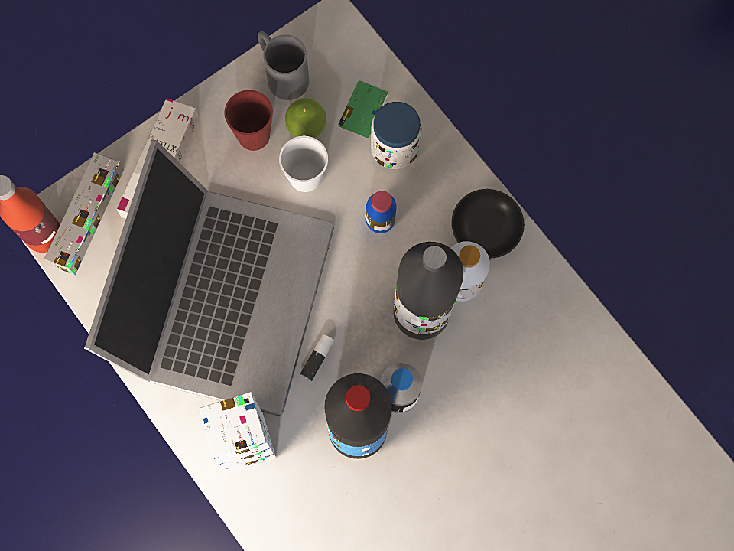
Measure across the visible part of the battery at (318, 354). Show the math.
Physical size ~ 7.1 cm
Edge pixels: (305, 378), (328, 337)
Apparent size = sqrt((328 - 305)**2 + (378 - 337)**2) = 47 px
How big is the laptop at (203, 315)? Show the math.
Physical size ~ 31.0 cm
Edge pixels: (180, 389), (241, 199)
Apparent size = sqrt((241 - 180)**2 + (389 - 199)**2) = 200 px
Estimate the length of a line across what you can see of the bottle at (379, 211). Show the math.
Physical size ~ 4.4 cm
Edge pixels: (366, 211), (395, 211)
Apparent size = 395 - 366 = 29 px
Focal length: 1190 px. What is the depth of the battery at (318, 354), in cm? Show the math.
Depth = focal length * physical size / apparent size = 1190 * 7.1 / 47 = 179.8 cm
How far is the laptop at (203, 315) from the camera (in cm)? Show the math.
Depth = focal length * physical size / apparent size = 1190 * 31.0 / 200 = 184.4 cm
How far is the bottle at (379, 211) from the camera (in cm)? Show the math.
Depth = focal length * physical size / apparent size = 1190 * 4.4 / 29 = 180.6 cm
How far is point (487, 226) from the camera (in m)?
1.856
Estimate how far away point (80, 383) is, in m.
2.715
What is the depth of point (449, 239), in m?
1.854
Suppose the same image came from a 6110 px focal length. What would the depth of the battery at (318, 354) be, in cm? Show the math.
Depth = focal length * physical size / apparent size = 6110 * 7.1 / 47 = 923.0 cm
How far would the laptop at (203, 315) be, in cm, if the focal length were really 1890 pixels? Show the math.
Depth = focal length * physical size / apparent size = 1890 * 31.0 / 200 = 292.9 cm
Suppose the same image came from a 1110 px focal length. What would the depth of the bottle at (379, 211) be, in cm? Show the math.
Depth = focal length * physical size / apparent size = 1110 * 4.4 / 29 = 168.4 cm
